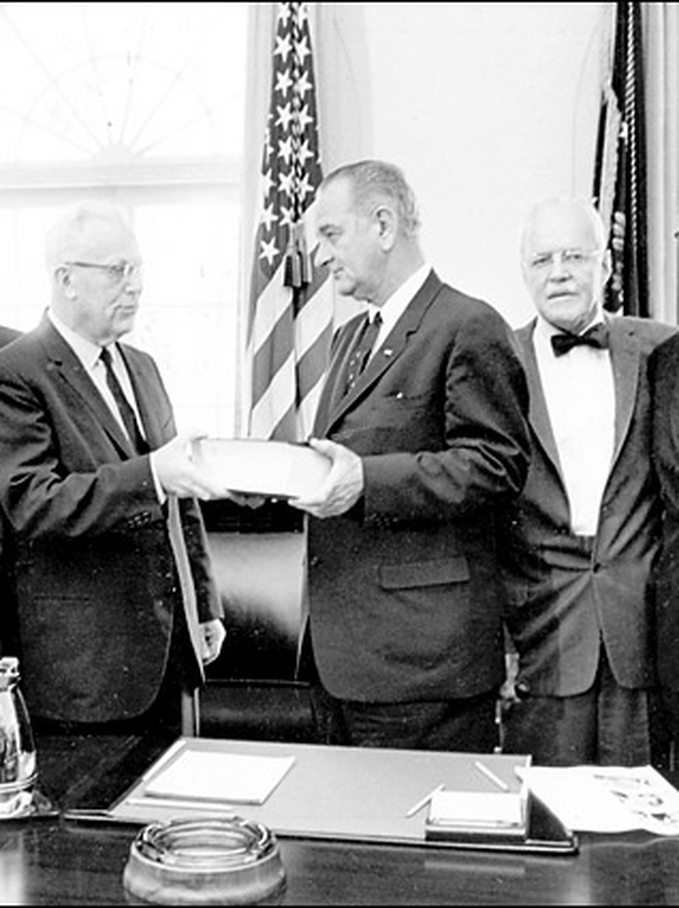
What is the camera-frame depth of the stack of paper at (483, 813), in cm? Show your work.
Edges: (425, 816), (528, 818)
Physical size across the view ≈ 14.8 cm
Apparent size = √((528 − 425)² + (818 − 816)²) = 103 px
Focal length ≈ 1230 px
Distance = focal length × physical size / apparent size = 1230 × 14.8 / 103 = 176.7 cm
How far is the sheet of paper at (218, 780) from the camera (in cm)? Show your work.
Edges: (153, 775), (281, 783)
Physical size across the view ≈ 21.0 cm
Apparent size = √((281 − 153)² + (783 − 775)²) = 128 px
Distance = focal length × physical size / apparent size = 1230 × 21.0 / 128 = 201.8 cm
